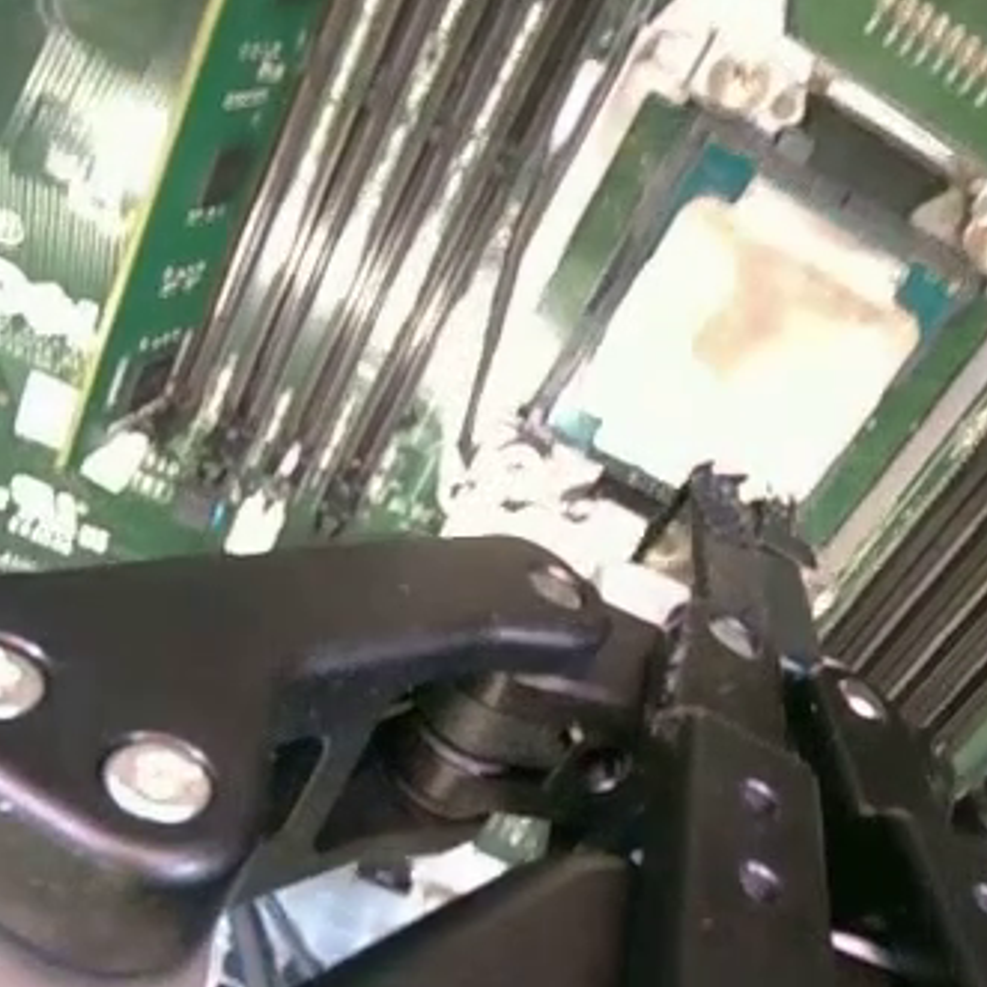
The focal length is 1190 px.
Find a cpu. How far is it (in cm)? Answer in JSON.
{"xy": [761, 365], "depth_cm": 18.6}
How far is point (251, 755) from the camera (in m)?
0.07
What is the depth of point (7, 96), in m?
0.17
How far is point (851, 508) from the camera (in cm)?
20.7
